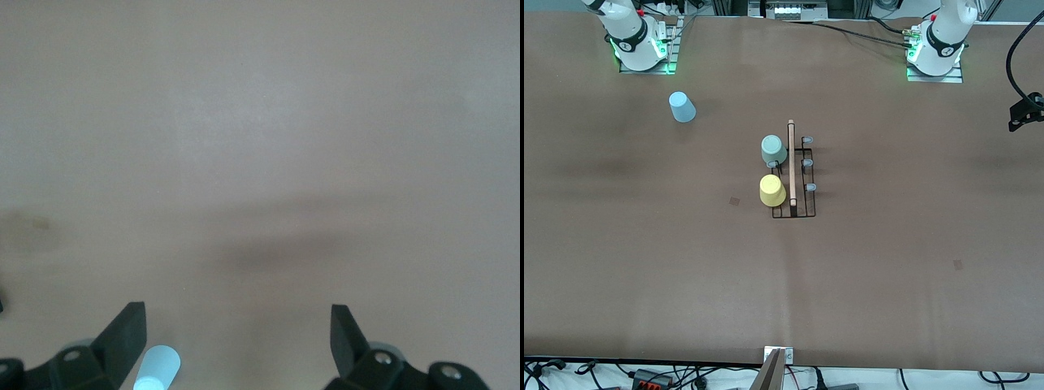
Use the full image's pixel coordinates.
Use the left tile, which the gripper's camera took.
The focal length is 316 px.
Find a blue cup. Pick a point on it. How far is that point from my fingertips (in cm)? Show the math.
Where the fingertips would meet: pixel (241, 310), depth ≈ 16.4 cm
Blue cup: pixel (155, 367), depth ≈ 58.1 cm
Ahead = object depth - fingertip depth = 58.1 - 16.4 = 41.7 cm
Right of the fingertips ≈ -18.8 cm
Down from the fingertips ≈ 26.0 cm
Distance = √(ahead² + right² + down²) = √(41.7² + (-18.8)² + 26.0²) = 52.6 cm
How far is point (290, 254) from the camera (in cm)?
61.7
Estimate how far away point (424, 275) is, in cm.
62.7
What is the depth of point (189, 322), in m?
0.635
